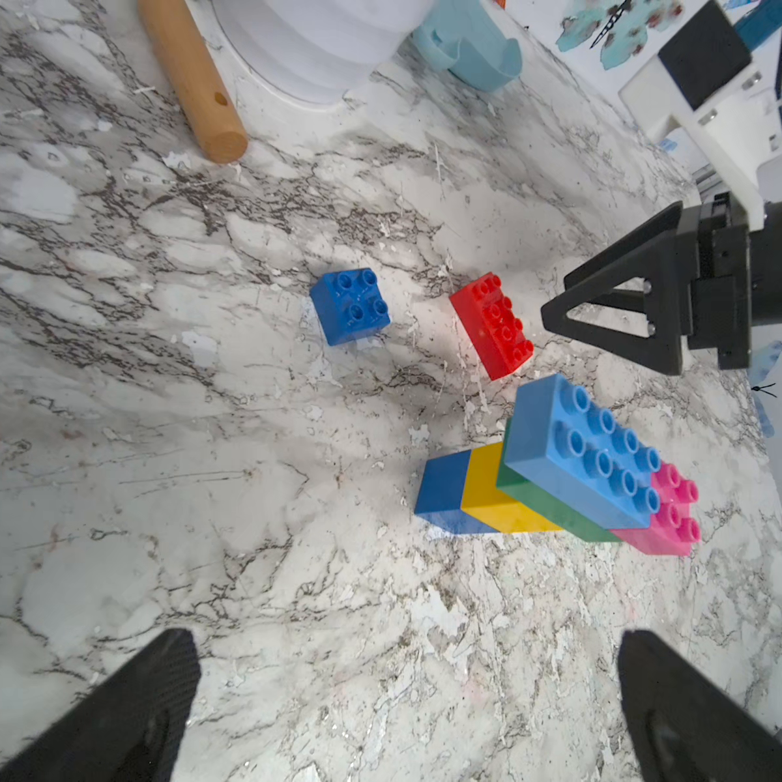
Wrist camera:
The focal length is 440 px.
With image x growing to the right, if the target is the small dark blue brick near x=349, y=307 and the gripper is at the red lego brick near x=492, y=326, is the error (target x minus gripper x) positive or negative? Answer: negative
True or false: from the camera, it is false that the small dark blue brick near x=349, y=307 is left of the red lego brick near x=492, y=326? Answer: false
